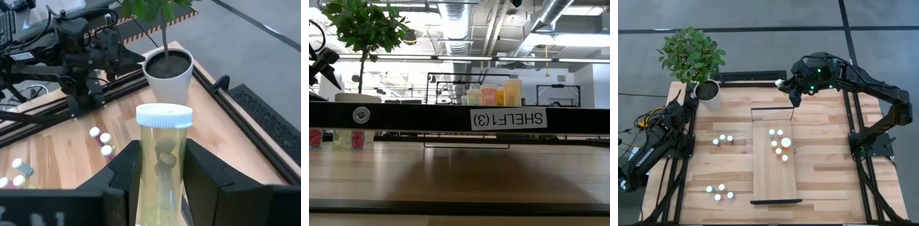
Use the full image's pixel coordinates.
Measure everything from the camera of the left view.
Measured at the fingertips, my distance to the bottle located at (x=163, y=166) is 16 mm.
